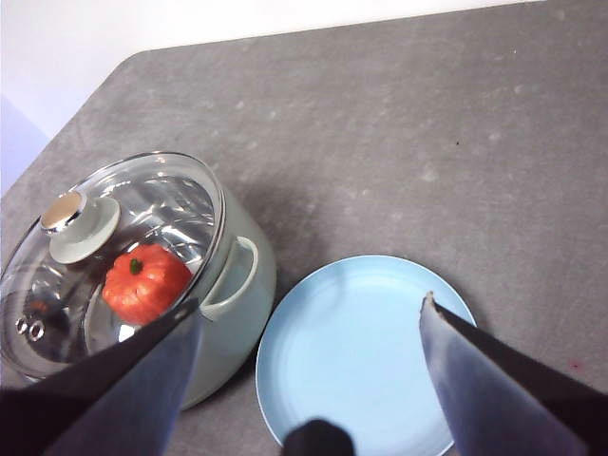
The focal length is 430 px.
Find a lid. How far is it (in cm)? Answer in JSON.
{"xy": [161, 199], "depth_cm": 48.5}
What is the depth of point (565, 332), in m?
0.350
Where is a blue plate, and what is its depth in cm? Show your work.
Location: (340, 356)
Edge pixels: (350, 434), (378, 255)
Size in the image = √((378 - 350)² + (434 - 255)²) = 181 px
Physical size ≈ 16.1 cm
Distance from the camera = focal length × physical size / size in the image = 430 × 16.1 / 181 = 38.2 cm
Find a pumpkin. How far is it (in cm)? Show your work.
Location: (146, 277)
Edge pixels: (116, 312), (169, 253)
Size in the image = √((169 - 116)² + (312 - 253)²) = 79 px
Physical size ≈ 7.2 cm
Distance from the camera = focal length × physical size / size in the image = 430 × 7.2 / 79 = 39.2 cm
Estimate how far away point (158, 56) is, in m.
0.935
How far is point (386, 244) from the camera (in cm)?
45.8
